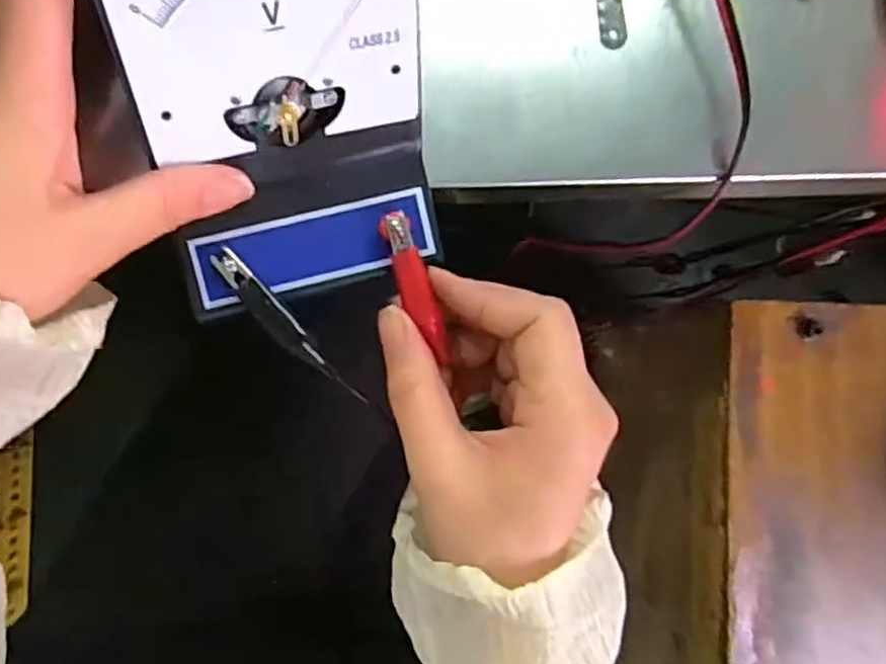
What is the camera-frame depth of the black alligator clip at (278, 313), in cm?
24.6
